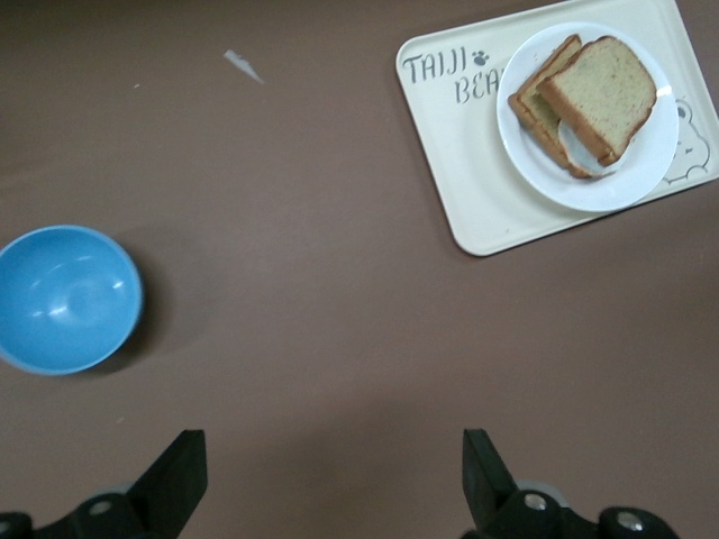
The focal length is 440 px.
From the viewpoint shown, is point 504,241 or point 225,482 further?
point 504,241

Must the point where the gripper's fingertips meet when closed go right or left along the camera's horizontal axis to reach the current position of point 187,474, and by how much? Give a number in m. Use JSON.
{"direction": "left", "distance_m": 0.045}

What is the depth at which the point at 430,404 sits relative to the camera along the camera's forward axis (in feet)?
1.556

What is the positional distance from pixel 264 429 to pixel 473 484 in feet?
1.182

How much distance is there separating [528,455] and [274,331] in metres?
0.312

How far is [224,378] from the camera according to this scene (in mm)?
451

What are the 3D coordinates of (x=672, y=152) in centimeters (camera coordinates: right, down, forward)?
(35.7, -14.2, 49.8)

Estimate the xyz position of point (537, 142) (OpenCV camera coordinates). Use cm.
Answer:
(20.7, -15.8, 51.5)

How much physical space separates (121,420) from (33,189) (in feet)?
0.839

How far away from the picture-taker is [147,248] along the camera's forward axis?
17.87 inches

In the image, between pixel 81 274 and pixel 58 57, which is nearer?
pixel 81 274

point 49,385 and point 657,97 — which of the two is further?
point 657,97

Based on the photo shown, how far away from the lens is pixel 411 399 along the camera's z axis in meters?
0.472

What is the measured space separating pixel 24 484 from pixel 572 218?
0.645 metres

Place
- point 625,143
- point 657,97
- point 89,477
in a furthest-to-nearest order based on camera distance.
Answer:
point 657,97 → point 625,143 → point 89,477

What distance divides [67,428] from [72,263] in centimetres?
16.4

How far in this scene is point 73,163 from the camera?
0.454m

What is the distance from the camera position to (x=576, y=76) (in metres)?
0.461

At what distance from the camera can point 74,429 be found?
43.0cm

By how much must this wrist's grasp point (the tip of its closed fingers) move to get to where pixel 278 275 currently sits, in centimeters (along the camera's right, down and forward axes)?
(-8.1, -6.1, 30.4)

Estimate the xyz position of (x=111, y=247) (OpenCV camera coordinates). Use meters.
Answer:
(-0.239, -0.026, 0.411)

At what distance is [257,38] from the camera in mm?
490

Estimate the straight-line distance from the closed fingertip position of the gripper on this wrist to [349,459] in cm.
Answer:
32.3

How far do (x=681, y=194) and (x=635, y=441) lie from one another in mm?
306

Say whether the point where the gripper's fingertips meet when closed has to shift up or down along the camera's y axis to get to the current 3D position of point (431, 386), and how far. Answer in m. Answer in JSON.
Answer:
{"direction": "down", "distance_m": 0.061}

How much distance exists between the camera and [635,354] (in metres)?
0.505

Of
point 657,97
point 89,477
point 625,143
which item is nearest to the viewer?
point 89,477
